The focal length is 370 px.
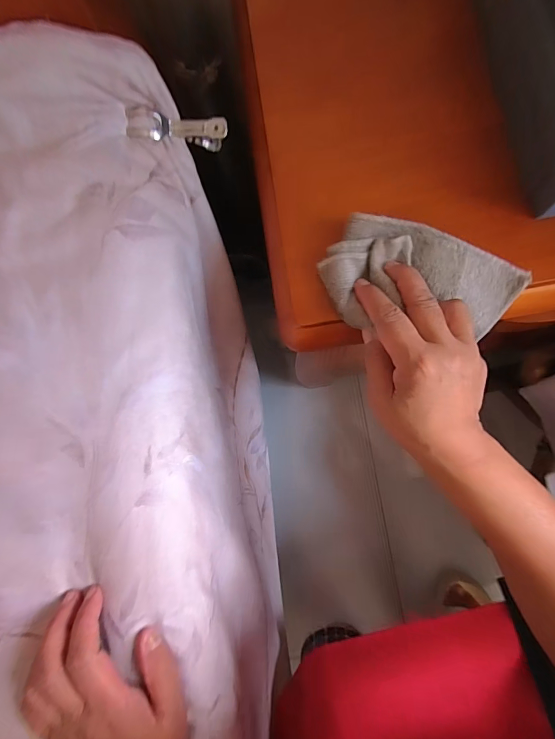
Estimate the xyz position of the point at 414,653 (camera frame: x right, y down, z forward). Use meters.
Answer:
(0.147, 0.306, 0.399)

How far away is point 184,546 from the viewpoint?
0.894 feet

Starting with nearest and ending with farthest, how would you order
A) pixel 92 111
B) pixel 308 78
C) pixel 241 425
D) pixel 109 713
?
pixel 109 713 < pixel 92 111 < pixel 308 78 < pixel 241 425

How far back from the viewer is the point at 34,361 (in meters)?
0.27

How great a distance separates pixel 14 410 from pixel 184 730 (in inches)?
9.72

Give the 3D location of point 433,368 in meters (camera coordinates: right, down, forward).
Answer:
(0.098, 0.000, 0.234)

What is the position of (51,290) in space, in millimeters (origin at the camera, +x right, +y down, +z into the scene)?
(-173, -61, 285)

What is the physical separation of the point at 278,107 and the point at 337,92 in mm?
54

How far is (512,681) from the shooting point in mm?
355

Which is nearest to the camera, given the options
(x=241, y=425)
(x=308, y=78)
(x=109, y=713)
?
(x=109, y=713)

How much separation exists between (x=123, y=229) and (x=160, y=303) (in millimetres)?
61

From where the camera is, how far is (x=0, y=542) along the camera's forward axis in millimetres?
269

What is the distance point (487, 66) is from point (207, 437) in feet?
1.26

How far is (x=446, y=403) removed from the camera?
0.787 ft

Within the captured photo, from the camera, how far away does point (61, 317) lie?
280 millimetres

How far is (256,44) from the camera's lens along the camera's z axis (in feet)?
1.09

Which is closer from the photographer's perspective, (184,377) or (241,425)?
(184,377)

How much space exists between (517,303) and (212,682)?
37.6cm

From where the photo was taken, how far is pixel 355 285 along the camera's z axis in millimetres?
278

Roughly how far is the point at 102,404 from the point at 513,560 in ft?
0.97

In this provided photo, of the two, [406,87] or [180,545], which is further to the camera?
[406,87]

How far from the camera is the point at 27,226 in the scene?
288 mm

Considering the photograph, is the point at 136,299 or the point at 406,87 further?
the point at 406,87
